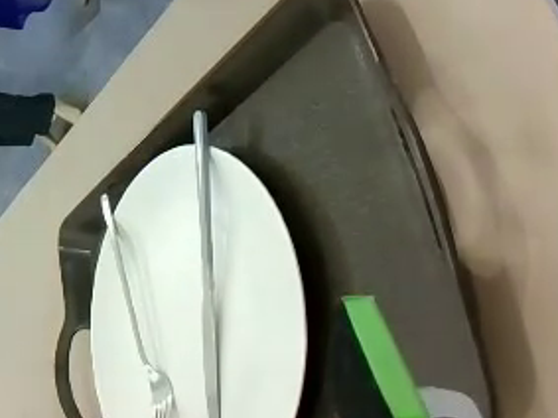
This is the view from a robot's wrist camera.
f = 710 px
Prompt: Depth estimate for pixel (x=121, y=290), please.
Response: 55.8 centimeters

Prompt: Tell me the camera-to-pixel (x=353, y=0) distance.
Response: 38.6 centimeters

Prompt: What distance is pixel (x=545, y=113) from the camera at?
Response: 32.4 centimeters

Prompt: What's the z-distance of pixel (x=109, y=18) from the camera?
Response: 251.7 centimeters

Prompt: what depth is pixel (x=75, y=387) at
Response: 64.9 centimeters

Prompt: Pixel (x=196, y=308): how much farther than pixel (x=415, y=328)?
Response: 13.0 centimeters

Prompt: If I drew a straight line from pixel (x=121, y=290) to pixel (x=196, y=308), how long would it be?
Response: 9.4 centimeters

